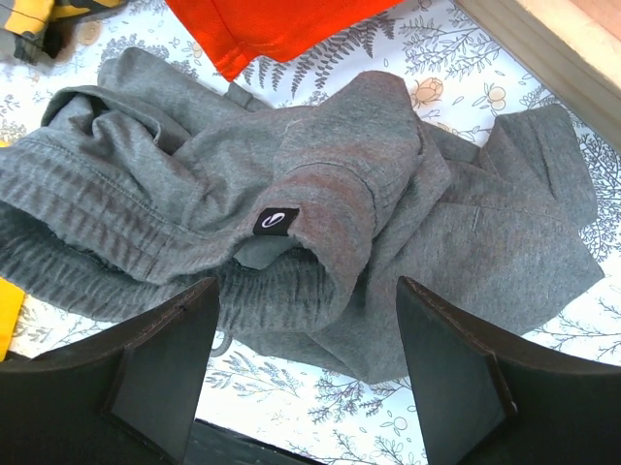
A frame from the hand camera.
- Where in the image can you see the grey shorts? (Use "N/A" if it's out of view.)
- (x=320, y=213)
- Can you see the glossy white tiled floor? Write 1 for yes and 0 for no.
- 0
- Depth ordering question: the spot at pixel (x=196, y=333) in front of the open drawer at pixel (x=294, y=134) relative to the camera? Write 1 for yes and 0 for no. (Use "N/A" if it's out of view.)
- N/A
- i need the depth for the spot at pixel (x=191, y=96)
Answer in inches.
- About 11.6 in.
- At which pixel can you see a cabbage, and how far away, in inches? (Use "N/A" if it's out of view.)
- N/A
